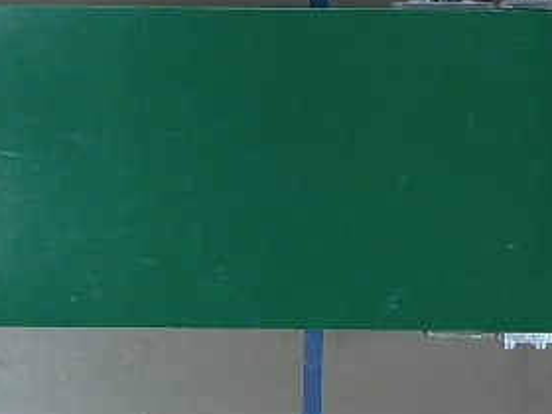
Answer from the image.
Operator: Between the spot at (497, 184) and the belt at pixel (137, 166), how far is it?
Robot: Approximately 16.6 centimeters
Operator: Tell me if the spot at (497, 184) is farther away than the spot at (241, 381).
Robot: No
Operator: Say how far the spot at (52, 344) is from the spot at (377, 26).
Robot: Approximately 23.7 centimeters
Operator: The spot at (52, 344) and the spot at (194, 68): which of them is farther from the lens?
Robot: The spot at (52, 344)
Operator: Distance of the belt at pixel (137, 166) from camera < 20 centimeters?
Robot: No
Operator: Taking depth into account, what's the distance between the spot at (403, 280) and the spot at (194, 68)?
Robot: Approximately 13.7 centimeters
